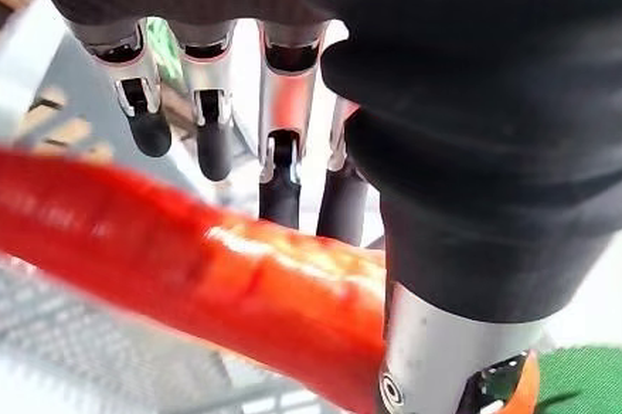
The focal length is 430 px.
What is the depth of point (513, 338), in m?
0.08
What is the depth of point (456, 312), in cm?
7.6
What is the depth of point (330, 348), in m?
0.12
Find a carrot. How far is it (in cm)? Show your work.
Position in the image: (291, 299)
Endpoints: (97, 296), (146, 178)
Size in pixels = √((146 - 97)² + (296 - 178)²) = 128 px
Real size ≈ 3.8 cm
Distance = focal length × real size / size in pixels = 430 × 3.8 / 128 = 12.8 cm
